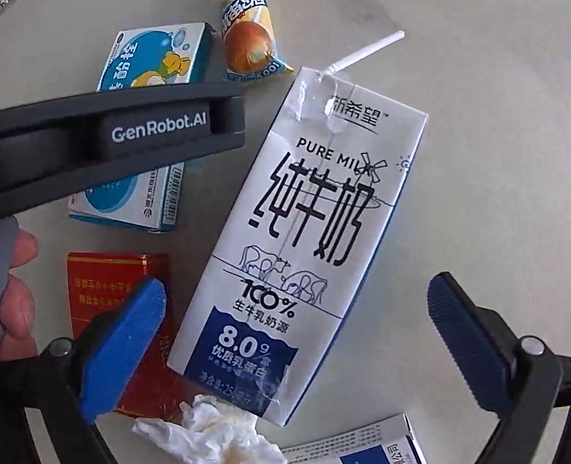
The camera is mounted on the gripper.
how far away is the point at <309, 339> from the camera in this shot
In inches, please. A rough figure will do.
4 in.

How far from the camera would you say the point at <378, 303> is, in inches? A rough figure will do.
The depth is 6 in.

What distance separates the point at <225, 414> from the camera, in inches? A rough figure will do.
Close to 4 in.

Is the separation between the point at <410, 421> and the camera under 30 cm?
yes

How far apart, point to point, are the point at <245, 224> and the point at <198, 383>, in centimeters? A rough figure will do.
Around 7 cm.

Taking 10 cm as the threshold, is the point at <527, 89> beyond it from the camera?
yes

